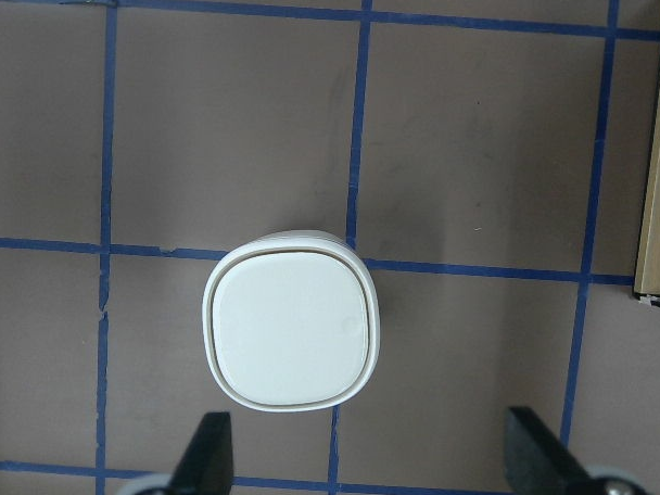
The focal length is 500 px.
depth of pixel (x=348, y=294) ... 36.5 cm.
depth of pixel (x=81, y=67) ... 47.6 cm.
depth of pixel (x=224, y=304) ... 36.6 cm.
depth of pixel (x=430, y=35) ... 47.1 cm.
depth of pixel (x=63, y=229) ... 49.6 cm.
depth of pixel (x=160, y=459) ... 53.0 cm.
